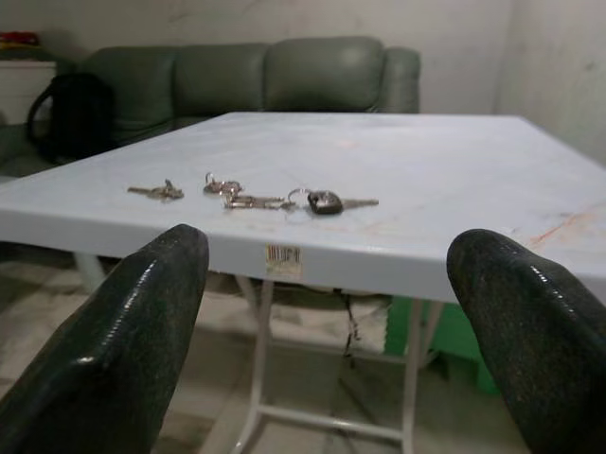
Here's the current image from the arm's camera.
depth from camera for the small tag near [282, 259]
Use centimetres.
Roughly 35 centimetres from the viewpoint.
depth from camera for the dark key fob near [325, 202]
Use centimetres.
Roughly 40 centimetres from the viewpoint.
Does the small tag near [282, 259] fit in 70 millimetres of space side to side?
Yes
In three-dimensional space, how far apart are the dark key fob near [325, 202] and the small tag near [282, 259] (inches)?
It's about 3 inches.
